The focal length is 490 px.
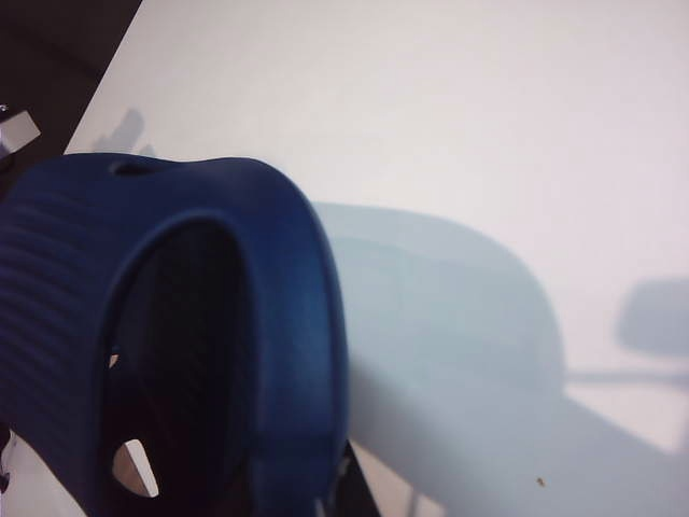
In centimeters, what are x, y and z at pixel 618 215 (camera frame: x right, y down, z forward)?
(11.1, -1.7, 20.4)

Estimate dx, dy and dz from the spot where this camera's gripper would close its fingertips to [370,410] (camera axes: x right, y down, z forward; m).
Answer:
(0.019, 0.041, 0.155)

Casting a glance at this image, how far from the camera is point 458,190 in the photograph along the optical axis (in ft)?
0.86

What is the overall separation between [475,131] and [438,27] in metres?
0.09

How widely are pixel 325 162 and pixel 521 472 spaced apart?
0.23m

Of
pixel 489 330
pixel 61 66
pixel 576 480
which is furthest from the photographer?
pixel 61 66

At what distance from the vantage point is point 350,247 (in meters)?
0.30

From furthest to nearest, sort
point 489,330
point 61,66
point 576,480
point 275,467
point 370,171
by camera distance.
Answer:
point 61,66
point 370,171
point 489,330
point 576,480
point 275,467

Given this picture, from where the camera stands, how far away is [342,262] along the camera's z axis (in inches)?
11.78

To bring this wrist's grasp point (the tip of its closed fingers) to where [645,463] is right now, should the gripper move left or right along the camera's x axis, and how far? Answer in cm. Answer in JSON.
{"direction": "right", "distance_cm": 11.1}

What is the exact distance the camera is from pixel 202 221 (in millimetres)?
106

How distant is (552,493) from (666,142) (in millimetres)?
147

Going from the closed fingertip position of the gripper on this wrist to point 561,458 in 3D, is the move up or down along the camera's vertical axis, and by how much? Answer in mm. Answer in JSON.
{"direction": "down", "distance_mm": 40}

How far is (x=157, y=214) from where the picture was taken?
10.7cm

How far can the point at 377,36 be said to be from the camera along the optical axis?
351 mm

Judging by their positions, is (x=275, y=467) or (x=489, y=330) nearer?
(x=275, y=467)

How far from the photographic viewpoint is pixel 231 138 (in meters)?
0.44

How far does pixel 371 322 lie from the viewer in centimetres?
26.9

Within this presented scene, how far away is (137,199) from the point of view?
0.11m

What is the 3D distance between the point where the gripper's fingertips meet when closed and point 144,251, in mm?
53

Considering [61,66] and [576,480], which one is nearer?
[576,480]

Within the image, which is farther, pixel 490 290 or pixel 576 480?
pixel 490 290

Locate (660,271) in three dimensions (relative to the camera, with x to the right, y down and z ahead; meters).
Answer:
(0.118, 0.006, 0.187)

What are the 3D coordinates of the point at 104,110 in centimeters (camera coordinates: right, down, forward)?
(-35.7, -21.3, 71.5)

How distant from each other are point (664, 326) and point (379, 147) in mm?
189

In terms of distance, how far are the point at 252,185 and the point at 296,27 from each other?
0.37 m

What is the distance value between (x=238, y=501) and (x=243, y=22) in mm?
523
